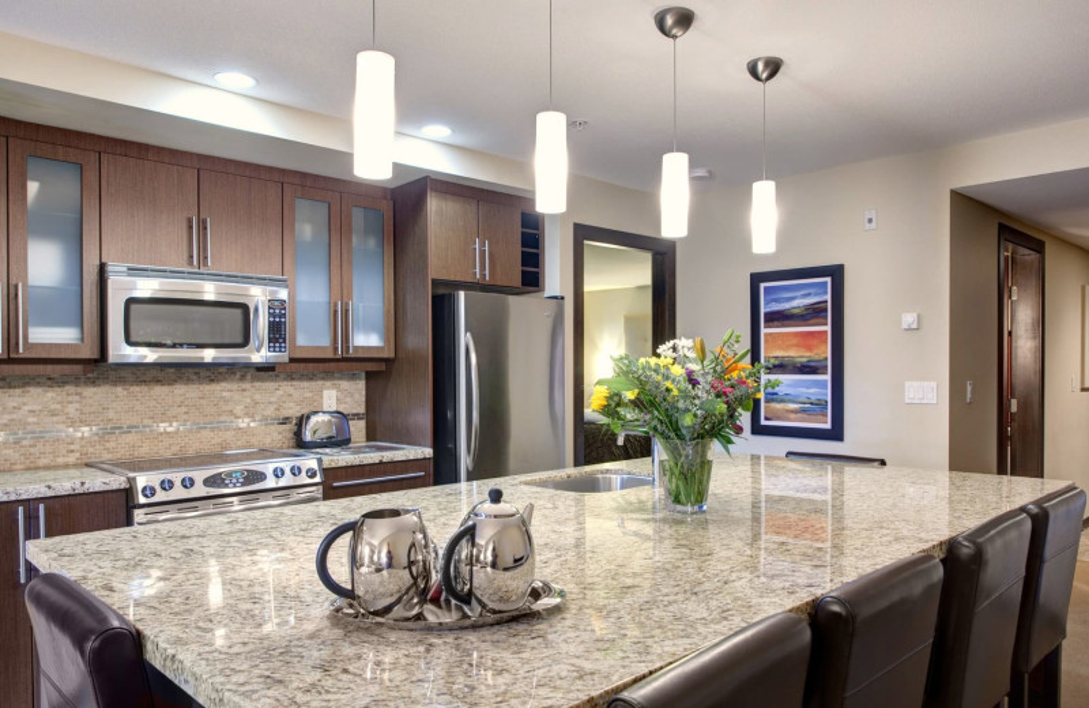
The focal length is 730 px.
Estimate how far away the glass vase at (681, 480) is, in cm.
192.8
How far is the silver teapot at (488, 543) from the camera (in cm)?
110.4
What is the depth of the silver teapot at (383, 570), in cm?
109.9
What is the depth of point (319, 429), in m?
3.701
